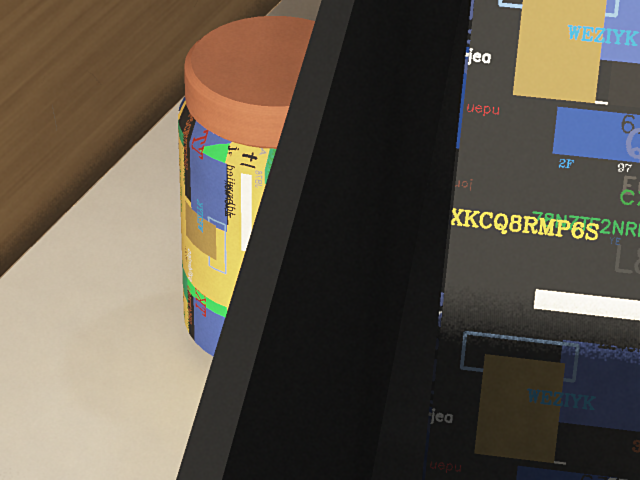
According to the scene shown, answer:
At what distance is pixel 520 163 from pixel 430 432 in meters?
0.073

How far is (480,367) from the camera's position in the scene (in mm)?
490

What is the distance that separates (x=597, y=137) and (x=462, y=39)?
0.315m

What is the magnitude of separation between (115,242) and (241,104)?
134 millimetres

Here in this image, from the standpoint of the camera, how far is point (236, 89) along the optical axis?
567 mm

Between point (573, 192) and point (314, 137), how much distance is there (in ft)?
0.493

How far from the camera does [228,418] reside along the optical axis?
286mm

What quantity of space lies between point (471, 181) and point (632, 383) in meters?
0.065

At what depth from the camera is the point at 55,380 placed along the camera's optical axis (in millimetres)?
621

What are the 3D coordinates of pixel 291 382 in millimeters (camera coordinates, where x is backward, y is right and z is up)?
(-348, -5, -26)

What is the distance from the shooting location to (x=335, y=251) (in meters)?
0.401

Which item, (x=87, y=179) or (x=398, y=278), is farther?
(x=87, y=179)

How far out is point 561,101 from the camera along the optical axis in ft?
1.568

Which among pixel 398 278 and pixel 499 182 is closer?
pixel 499 182

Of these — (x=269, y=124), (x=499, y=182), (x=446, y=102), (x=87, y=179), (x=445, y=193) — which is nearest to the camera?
(x=499, y=182)

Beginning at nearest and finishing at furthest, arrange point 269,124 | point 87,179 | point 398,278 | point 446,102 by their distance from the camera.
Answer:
point 269,124, point 398,278, point 446,102, point 87,179

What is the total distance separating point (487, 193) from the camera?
0.484 metres

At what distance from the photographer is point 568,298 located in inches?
19.09

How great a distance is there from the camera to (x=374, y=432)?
57.5cm

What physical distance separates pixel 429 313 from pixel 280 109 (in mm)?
117

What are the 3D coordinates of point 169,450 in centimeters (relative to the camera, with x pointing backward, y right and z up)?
(-59.6, -4.7, -6.5)

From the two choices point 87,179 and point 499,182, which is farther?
point 87,179

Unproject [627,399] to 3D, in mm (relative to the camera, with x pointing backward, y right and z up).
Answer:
(-487, 78, -40)
